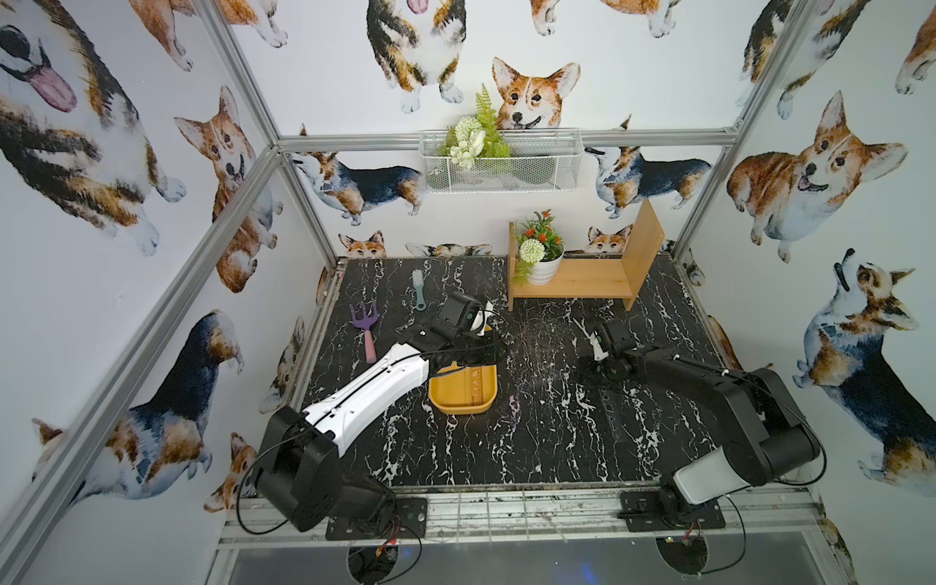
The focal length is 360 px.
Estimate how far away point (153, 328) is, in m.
0.566
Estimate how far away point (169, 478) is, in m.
0.617
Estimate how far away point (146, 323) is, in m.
0.570
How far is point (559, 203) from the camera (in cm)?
112.8
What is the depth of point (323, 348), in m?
1.030
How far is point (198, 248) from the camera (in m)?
0.680
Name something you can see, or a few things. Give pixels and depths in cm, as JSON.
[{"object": "white potted plant", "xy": [544, 271], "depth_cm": 98.8}, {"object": "teal cleaning brush", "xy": [418, 276], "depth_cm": 117.9}, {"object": "purple pink garden fork", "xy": [366, 320], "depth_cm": 108.1}, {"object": "wooden shelf", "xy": [577, 278], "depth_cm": 107.9}, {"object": "green fern white flowers", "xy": [472, 138], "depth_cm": 80.2}]
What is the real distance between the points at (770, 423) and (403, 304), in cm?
90.8
